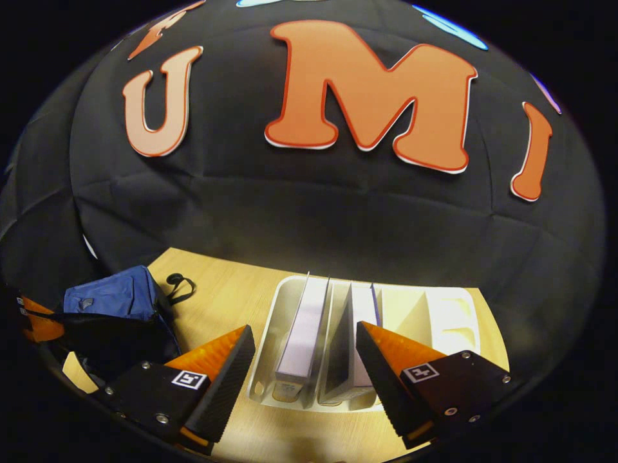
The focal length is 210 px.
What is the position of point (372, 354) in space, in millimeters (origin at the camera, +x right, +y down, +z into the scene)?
(42, 88, 105)

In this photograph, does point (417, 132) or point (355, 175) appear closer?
point (417, 132)

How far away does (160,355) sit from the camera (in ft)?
0.790

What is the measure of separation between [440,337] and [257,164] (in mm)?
450

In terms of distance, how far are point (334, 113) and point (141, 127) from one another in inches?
17.11

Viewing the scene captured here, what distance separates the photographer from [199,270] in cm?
54.5

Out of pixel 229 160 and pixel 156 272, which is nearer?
pixel 229 160

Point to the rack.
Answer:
(456,315)

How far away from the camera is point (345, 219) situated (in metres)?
0.410

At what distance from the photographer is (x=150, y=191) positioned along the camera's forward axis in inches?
17.31

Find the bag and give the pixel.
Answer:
(112, 296)

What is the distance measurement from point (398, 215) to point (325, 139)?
21.3cm

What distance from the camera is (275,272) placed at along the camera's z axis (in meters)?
0.566

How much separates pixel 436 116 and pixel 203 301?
0.661 meters

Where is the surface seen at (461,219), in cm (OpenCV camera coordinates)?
(32.7, -3.1, 35.2)

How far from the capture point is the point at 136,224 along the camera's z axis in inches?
21.42

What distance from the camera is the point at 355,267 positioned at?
0.513 meters

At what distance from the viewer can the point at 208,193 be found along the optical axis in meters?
0.410

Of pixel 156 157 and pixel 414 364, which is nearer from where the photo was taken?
pixel 414 364
